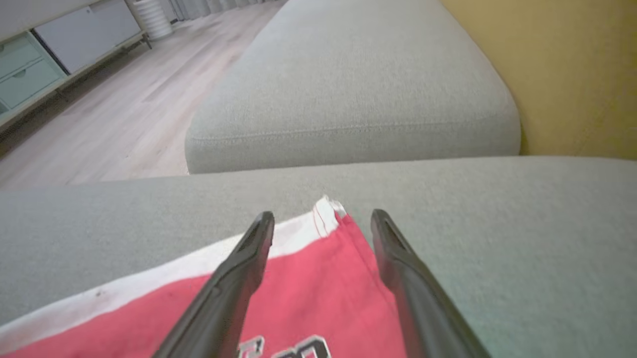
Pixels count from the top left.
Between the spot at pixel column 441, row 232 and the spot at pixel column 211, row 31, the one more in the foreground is the spot at pixel column 441, row 232.
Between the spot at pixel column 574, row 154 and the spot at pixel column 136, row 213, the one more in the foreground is the spot at pixel column 136, row 213.
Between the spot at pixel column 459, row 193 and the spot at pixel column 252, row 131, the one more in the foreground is the spot at pixel column 459, row 193.
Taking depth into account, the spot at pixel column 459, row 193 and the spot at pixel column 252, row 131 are 307 mm apart.
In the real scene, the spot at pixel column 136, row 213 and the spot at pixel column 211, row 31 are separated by 2798 mm, point to point.
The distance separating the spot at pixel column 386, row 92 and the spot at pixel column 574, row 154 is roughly 255 mm.
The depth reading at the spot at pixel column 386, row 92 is 358 mm.
